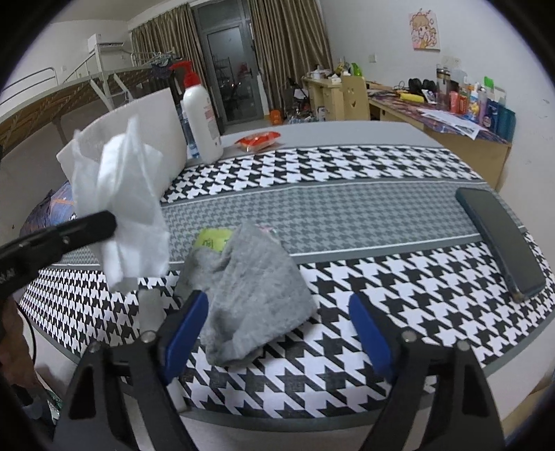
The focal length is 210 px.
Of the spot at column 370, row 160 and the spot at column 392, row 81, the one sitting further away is the spot at column 392, row 81.
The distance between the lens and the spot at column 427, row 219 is 18 cm.
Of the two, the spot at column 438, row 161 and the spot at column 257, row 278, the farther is the spot at column 438, row 161.
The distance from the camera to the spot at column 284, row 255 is 14 cm.
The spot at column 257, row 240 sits 14 cm from the camera.
